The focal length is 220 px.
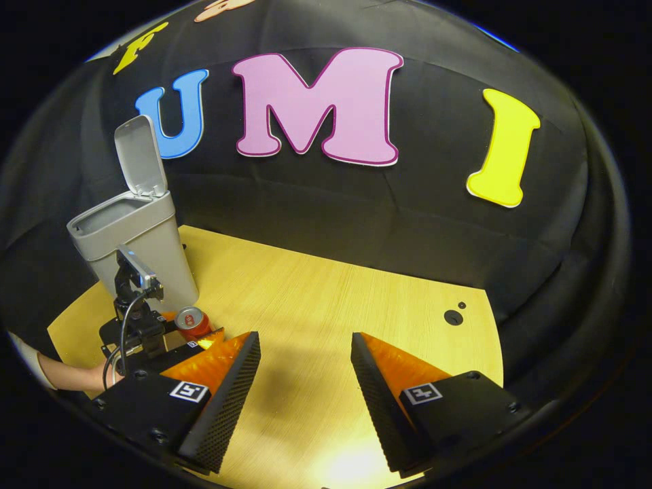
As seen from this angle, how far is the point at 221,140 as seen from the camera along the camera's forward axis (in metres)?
0.448

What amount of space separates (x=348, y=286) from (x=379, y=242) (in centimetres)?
15.3

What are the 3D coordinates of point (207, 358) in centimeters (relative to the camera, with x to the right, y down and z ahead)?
(-6.7, 7.5, 9.5)

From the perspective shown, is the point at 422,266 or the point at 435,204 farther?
the point at 422,266

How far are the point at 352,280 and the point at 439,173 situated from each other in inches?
14.68

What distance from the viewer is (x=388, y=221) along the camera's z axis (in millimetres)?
499

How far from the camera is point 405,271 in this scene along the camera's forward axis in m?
0.591

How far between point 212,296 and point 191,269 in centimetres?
15.0

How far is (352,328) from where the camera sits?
434mm

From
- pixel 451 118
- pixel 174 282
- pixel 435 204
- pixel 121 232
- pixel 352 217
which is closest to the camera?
pixel 121 232

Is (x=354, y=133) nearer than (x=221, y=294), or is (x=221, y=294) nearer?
(x=354, y=133)

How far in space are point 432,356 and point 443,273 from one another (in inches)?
10.92

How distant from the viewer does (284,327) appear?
41.8cm

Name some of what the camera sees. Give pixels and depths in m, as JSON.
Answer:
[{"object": "table", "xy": [339, 305], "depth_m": 0.488}, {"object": "bin", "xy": [136, 238], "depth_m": 0.258}]

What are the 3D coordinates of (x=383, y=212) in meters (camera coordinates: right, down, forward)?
(0.134, -0.085, 0.487)

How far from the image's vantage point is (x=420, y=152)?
1.219 ft

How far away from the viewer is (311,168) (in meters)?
0.458

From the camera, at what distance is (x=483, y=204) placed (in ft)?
1.287
